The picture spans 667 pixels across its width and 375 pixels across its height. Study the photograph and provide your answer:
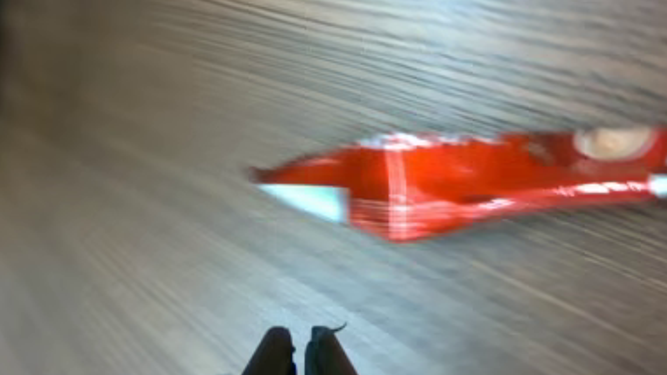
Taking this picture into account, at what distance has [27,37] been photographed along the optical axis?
0.313 m

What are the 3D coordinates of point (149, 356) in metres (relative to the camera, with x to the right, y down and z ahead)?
(-0.084, 0.076, 0.258)

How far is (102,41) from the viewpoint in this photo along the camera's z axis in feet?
0.870

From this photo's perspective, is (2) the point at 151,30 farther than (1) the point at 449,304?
Yes

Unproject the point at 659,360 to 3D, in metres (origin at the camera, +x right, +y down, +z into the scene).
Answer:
(0.074, 0.039, 0.137)

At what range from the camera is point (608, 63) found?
13.7 cm

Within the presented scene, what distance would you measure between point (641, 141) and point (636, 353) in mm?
50

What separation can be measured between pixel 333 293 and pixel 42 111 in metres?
0.213

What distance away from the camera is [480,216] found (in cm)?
15.0

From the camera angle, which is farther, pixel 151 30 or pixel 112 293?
pixel 112 293

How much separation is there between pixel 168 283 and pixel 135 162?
0.057m

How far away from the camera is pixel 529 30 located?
14.7cm

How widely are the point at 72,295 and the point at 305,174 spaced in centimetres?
18.2

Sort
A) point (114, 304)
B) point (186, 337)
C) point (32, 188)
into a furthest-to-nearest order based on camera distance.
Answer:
point (32, 188) > point (114, 304) > point (186, 337)

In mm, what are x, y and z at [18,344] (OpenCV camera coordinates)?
(-194, 96, 343)

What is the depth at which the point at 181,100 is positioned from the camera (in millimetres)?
232

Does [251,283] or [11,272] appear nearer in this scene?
[251,283]

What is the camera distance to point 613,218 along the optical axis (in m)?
0.140

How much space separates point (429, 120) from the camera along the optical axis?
0.166 m

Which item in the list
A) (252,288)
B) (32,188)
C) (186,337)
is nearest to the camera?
(252,288)

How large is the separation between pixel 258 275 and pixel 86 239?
122 millimetres

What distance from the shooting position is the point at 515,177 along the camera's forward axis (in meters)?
0.142

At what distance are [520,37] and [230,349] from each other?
156 millimetres
